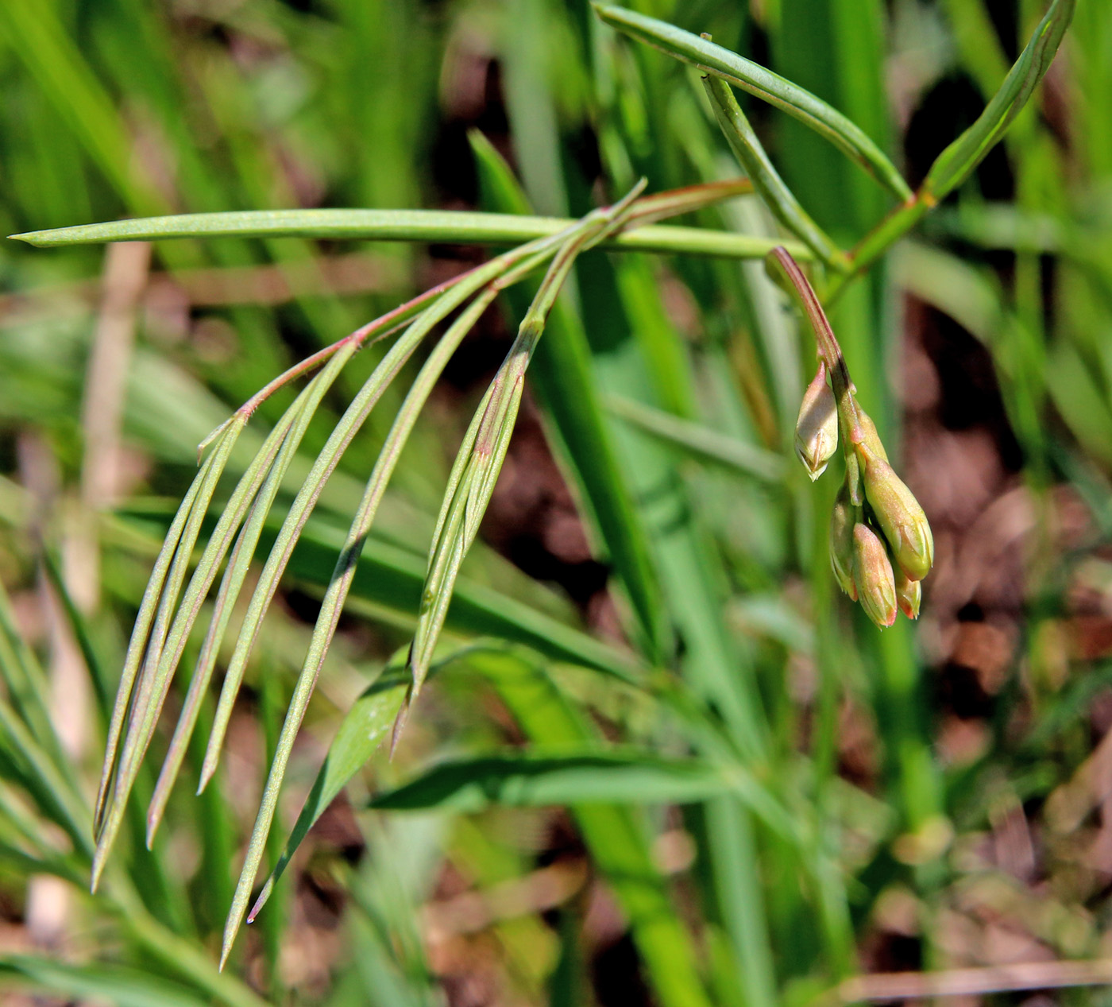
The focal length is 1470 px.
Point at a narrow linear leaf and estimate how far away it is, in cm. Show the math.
Position in the image: (399, 228)
Edges: (21, 234), (805, 256)
Size in the image = √((805 - 21)² + (256 - 234)²) = 784 px
Real size ≈ 5.9 cm
Depth = focal length × real size / size in the image = 1470 × 5.9 / 784 = 11.1 cm
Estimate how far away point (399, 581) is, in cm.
13.5
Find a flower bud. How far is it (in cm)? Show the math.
Position in the image: (897, 515)
Edges: (863, 443), (925, 575)
Size in the image = √((925 - 863)² + (575 - 443)²) = 146 px
Real size ≈ 1.0 cm
Depth = focal length × real size / size in the image = 1470 × 1.0 / 146 = 10.1 cm
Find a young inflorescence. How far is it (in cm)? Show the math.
Position in the image: (870, 482)
Edges: (780, 248), (906, 615)
Size in the image = √((906 - 780)² + (615 - 248)²) = 388 px
Real size ≈ 2.8 cm
Depth = focal length × real size / size in the image = 1470 × 2.8 / 388 = 10.6 cm
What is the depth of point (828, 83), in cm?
14.4
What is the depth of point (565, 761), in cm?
14.7
